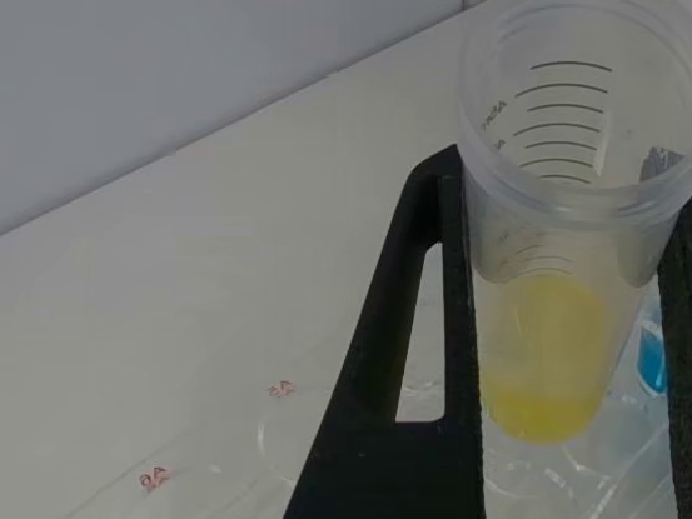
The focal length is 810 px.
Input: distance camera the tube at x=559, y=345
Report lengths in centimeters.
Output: Approximately 12.4 cm.
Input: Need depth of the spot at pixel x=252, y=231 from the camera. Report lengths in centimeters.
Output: It's 35.8 cm away.
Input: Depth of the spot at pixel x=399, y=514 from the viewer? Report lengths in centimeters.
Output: 7.3 cm.
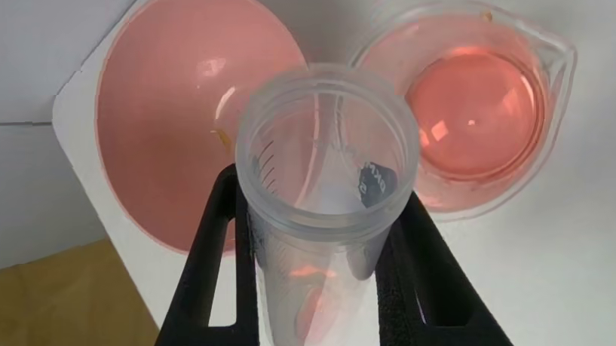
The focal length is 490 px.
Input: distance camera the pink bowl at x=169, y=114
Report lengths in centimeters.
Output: Approximately 33.0 cm.
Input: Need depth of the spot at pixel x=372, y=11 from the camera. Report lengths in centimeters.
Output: It's 30.0 cm away.
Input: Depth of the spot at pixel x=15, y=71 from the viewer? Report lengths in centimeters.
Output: 35.2 cm.
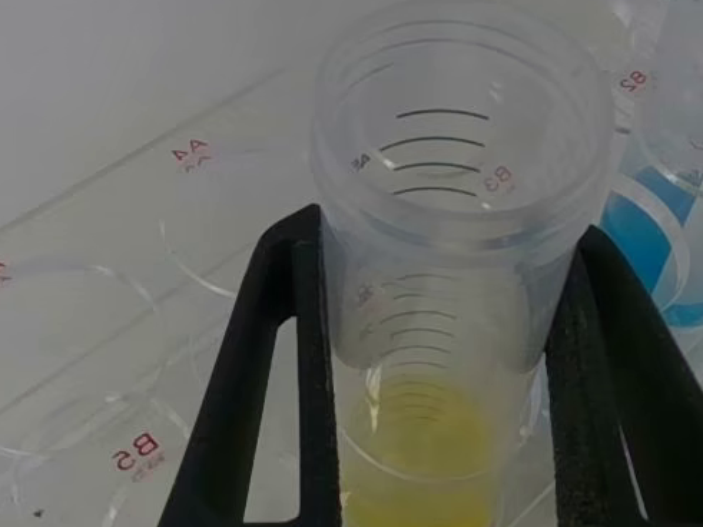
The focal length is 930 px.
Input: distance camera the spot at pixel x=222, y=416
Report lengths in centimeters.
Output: Approximately 9.2 cm.
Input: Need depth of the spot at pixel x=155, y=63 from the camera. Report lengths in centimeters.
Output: It's 25.5 cm away.
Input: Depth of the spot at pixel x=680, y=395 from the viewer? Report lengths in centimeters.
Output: 9.1 cm.
